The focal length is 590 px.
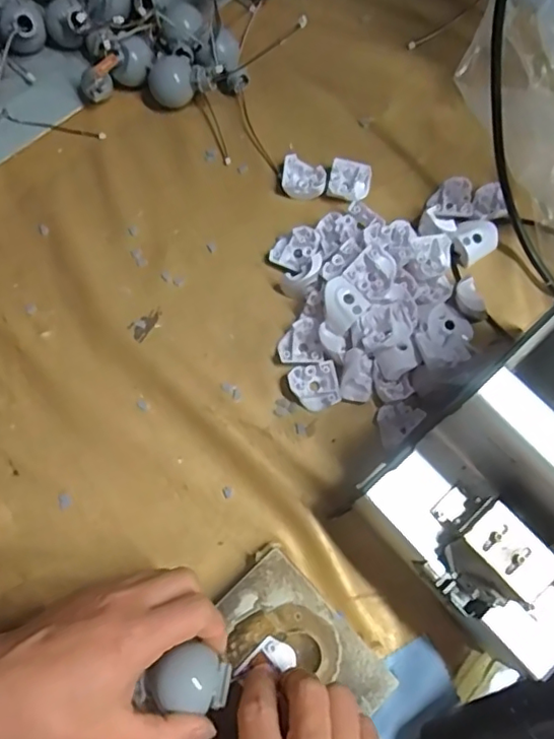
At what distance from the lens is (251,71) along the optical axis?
0.492m

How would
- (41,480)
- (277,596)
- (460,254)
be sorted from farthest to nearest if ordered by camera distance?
(460,254), (41,480), (277,596)

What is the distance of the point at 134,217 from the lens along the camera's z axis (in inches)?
17.86

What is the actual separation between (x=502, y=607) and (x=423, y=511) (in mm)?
60

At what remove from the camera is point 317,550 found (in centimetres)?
37.3

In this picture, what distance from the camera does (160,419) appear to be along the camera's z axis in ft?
1.332

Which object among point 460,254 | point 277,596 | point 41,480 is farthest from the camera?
point 460,254

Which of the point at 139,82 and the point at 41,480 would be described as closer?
the point at 41,480

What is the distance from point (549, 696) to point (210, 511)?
21.4 centimetres

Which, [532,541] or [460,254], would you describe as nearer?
[532,541]

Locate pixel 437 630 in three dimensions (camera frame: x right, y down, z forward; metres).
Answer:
(0.100, 0.163, 0.366)

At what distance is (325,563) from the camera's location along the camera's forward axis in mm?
372

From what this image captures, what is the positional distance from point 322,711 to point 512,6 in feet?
1.675

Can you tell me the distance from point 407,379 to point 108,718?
26.1 centimetres

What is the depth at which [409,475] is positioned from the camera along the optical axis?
12.50 inches

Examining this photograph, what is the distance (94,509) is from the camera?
15.25 inches

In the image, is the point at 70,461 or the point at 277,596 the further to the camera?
the point at 70,461

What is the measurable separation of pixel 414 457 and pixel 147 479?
179 millimetres

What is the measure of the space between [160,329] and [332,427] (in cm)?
14.3

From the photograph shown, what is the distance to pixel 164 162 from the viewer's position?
1.548ft

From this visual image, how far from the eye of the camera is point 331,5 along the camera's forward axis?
1.761ft

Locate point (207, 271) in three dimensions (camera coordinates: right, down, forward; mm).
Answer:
(-53, -74, 444)

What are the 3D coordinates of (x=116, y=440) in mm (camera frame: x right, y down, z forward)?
(-110, 48, 402)
